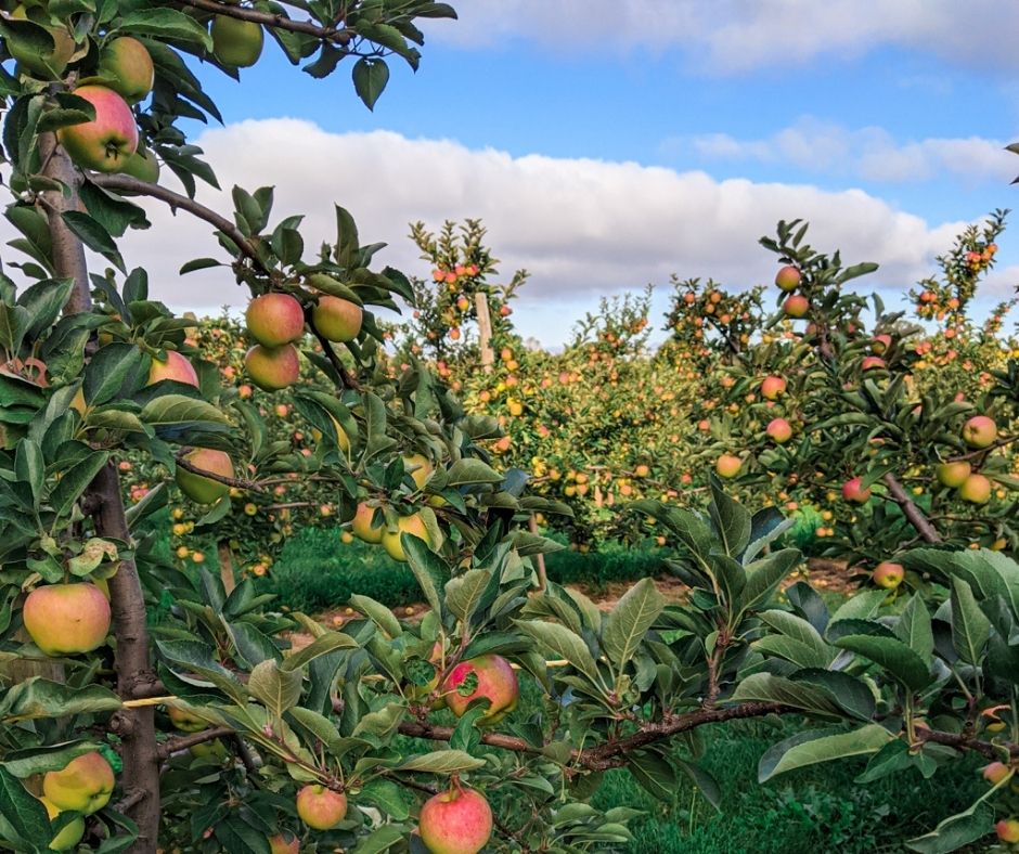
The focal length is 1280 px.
Q1. whats closer to the camera the green leaf at x=821, y=749 or the ripe apple at x=101, y=132
[A] the ripe apple [B] the green leaf
A1. B

Q2. For a 30 millimeters opening, is the ripe apple at x=101, y=132 narrow enough?
[A] Yes [B] No
A2. B

Q3. Whats the length of the green leaf at x=821, y=749
[A] 48 millimeters [B] 25 millimeters [C] 93 millimeters
A3. C

Q4. How far from the ripe apple at x=101, y=132 is the green leaf at x=821, y=749?
[A] 214 millimeters [B] 782 millimeters [C] 409 millimeters [D] 1497 millimeters
A4. B

